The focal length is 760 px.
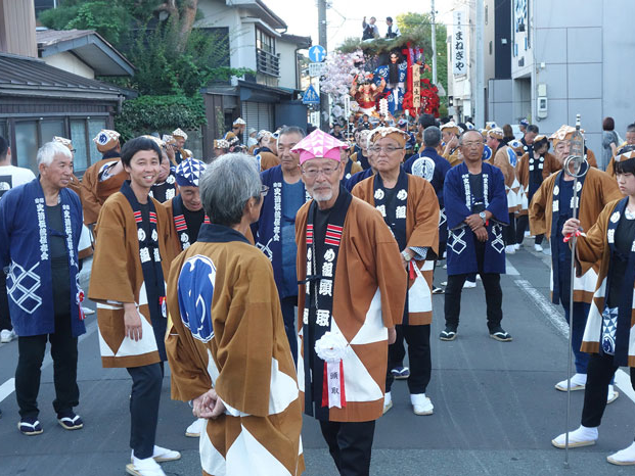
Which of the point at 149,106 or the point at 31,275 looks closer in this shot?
the point at 31,275

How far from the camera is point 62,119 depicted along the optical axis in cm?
1321

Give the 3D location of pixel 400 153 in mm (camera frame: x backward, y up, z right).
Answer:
(-5773, 638, 626)

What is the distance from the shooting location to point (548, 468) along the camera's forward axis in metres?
4.71

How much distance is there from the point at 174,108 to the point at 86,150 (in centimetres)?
732

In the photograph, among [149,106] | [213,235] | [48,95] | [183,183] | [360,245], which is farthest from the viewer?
[149,106]

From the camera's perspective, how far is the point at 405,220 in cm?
580

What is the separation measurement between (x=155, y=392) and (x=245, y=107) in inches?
1040

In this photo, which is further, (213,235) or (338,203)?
(338,203)

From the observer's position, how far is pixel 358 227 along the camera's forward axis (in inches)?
159

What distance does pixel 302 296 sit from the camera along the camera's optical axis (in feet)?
14.0

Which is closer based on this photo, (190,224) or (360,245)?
(360,245)

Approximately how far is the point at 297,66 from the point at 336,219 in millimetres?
40275

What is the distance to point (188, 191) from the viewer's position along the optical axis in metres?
5.00

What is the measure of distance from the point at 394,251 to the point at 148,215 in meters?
1.63

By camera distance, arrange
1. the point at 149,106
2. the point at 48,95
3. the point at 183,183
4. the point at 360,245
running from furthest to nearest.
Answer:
the point at 149,106, the point at 48,95, the point at 183,183, the point at 360,245

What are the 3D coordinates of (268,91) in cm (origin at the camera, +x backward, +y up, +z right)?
(-3102, 595, -199)

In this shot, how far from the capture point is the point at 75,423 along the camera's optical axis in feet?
18.3

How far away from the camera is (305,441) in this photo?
17.4 ft

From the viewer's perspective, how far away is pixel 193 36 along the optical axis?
24871 millimetres

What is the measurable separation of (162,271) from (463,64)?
30.1 meters

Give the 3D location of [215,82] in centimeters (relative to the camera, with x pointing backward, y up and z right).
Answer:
(-2665, 542, -356)

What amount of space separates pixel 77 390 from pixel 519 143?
10228 millimetres
